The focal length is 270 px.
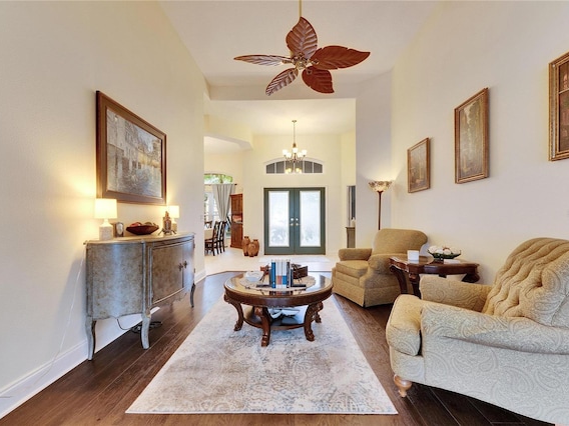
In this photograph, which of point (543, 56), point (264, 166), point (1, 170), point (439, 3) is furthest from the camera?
point (264, 166)

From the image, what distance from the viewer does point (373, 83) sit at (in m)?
5.22

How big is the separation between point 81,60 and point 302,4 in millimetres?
2597

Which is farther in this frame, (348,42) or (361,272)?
(348,42)

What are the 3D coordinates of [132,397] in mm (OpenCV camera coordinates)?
(-994, 1208, 1737)

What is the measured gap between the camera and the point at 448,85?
125 inches

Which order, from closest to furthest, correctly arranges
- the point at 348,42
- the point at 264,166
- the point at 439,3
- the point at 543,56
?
the point at 543,56
the point at 439,3
the point at 348,42
the point at 264,166

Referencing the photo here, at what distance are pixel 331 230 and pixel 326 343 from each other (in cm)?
568

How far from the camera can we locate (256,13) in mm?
3493

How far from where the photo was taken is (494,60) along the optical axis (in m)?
2.46

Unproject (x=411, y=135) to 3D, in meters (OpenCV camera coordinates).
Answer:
(1.98, -1.21, 4.19)

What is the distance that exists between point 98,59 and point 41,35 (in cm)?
58

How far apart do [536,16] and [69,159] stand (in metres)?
3.75

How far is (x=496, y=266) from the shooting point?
2.46 metres

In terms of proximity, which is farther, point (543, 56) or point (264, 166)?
point (264, 166)

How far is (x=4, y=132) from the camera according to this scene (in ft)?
5.25

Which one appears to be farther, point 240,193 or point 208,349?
point 240,193

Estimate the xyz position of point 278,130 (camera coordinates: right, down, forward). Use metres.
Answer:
(-0.16, -2.35, 7.60)

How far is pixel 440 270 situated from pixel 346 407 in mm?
1632

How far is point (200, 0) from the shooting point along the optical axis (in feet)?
10.9

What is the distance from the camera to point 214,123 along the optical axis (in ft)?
21.5

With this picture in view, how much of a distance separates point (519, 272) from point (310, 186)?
650 cm

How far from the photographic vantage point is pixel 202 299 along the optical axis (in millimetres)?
3818
